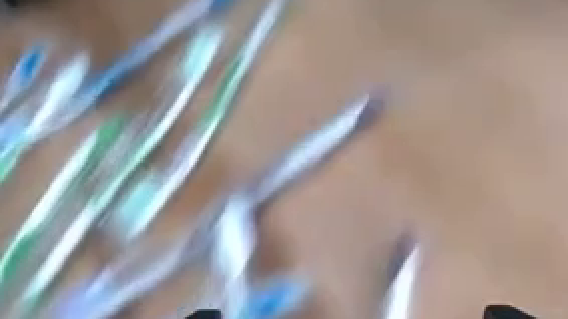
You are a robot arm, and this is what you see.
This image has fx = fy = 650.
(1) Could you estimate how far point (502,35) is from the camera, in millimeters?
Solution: 325 mm.
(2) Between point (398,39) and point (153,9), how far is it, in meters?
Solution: 0.181 m.
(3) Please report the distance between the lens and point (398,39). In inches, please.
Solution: 13.7 in.
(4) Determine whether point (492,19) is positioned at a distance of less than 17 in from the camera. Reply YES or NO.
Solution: YES.
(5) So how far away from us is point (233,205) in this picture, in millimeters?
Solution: 307 mm.
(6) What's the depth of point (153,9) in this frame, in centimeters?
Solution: 44.7 cm.
